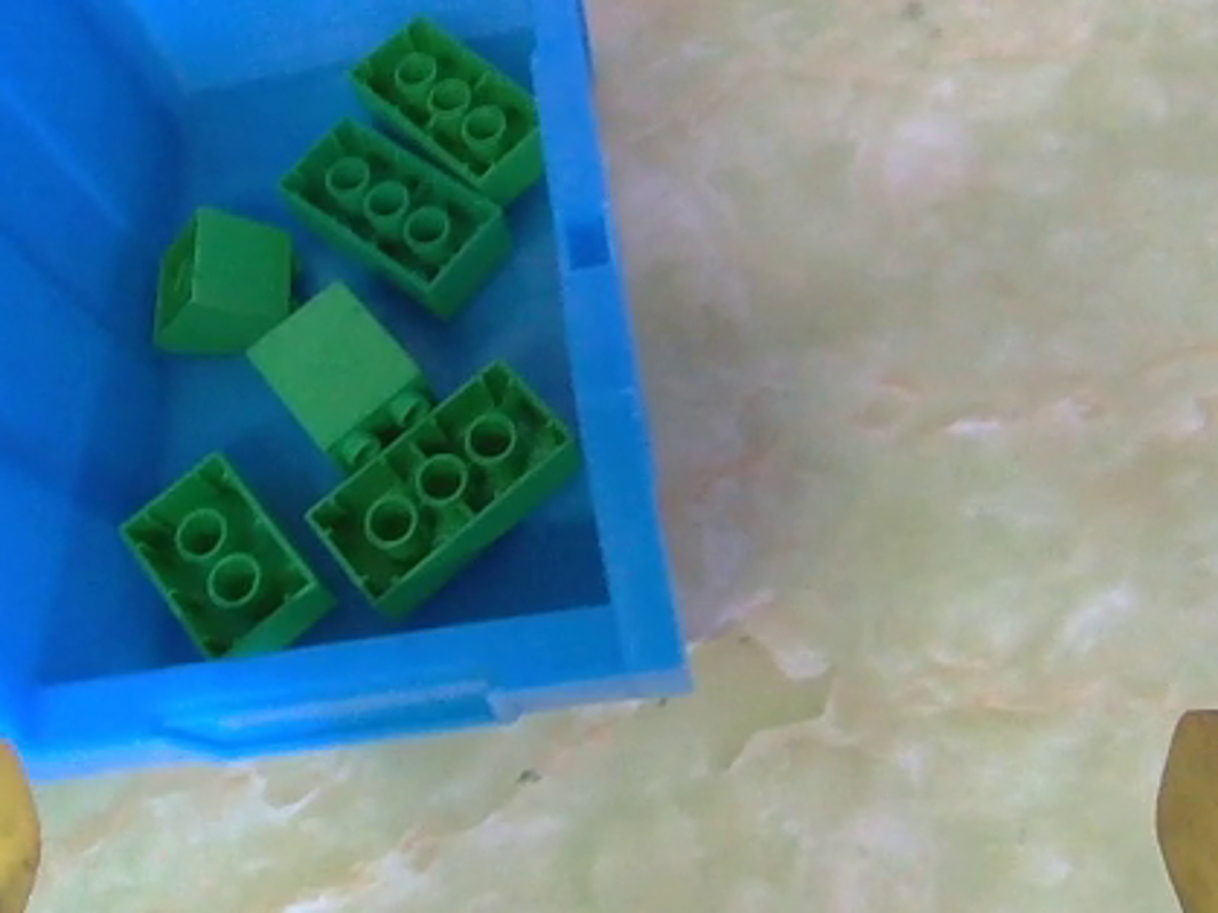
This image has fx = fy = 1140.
Query: If you convert top-origin pixel y to y-up coordinates using y' = height - y, which has the larger y', the green brick at pixel (x=373, y=199) or the green lego at pixel (x=489, y=455)?
Result: The green brick
Query: Suppose two copies of the green brick at pixel (x=373, y=199) slid sideways at the same speed in opposite directions. Which way, left or right, is the one that exits the photo last going?
Result: Right
Query: For the green brick at pixel (x=373, y=199) to be deleted by the crop, which half of the frame should be trimmed off, right or left?
Result: Left
